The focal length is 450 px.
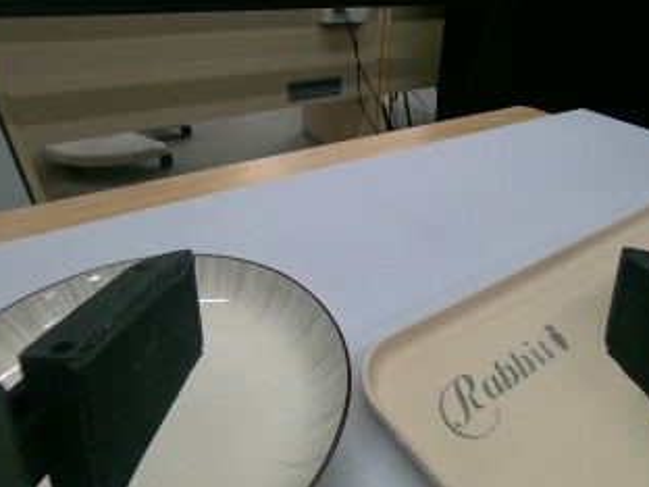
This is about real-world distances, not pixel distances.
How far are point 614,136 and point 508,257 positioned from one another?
1.166 ft

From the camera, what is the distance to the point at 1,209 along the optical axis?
117.0 centimetres

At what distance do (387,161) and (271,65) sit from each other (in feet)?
3.41

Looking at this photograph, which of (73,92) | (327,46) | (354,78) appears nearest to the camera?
(73,92)

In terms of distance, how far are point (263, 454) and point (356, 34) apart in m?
1.48

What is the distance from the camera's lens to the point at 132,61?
1181 mm

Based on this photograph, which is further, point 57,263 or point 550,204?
point 550,204

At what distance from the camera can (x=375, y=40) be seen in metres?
1.49

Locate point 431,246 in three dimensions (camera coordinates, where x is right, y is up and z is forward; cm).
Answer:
(8.1, -0.2, 33.7)

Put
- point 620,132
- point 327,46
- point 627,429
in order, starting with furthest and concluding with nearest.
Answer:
1. point 327,46
2. point 620,132
3. point 627,429

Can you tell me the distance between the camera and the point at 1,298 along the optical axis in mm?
284

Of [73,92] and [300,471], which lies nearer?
[300,471]

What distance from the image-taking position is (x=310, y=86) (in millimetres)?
1476

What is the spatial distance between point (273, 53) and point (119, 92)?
444mm

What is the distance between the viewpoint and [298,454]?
0.614 ft

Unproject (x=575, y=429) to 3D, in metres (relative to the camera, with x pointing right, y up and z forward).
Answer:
(0.119, -0.088, 0.206)

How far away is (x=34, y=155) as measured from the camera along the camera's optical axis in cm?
119.8

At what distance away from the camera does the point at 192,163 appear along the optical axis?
5.805 ft

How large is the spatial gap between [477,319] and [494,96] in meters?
1.24

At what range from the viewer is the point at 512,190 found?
1.371ft

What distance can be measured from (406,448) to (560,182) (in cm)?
34.8

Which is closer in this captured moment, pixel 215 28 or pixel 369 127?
pixel 215 28

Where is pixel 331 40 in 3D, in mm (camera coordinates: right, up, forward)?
(25, 641, 1422)
